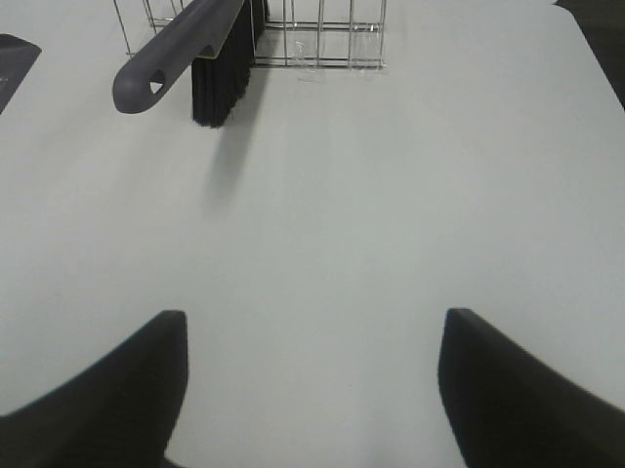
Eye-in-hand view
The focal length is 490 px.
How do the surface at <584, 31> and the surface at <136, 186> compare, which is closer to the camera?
surface at <136, 186>

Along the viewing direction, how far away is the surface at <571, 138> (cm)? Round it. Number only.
50

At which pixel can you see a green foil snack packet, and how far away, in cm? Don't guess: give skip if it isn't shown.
skip

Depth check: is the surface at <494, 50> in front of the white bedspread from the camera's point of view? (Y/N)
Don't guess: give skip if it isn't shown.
skip

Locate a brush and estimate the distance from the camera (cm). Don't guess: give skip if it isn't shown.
<177, 54>, 36 cm

